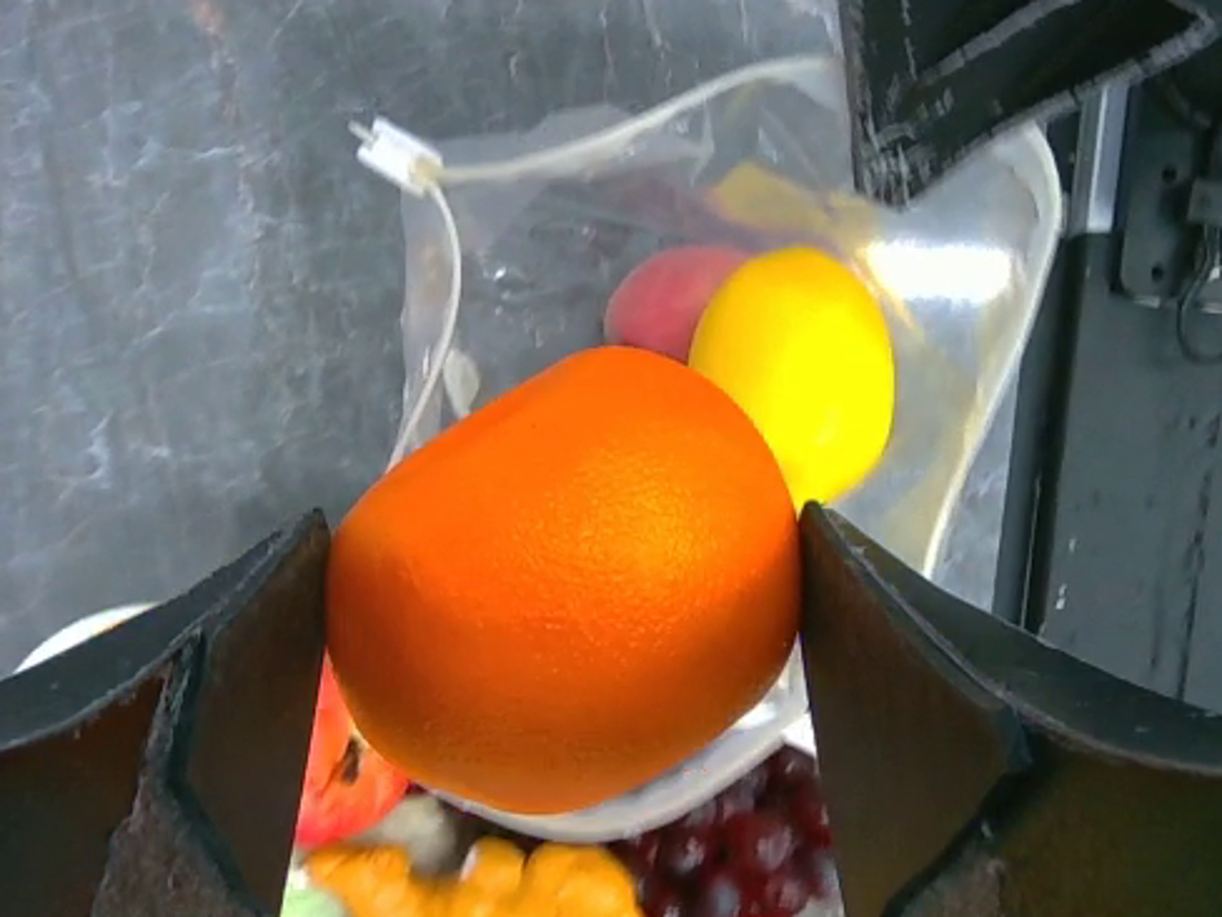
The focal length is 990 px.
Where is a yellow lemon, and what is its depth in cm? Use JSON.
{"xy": [795, 339], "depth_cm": 29.7}
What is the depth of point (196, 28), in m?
0.43
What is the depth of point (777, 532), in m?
0.14
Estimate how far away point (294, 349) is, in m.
0.44
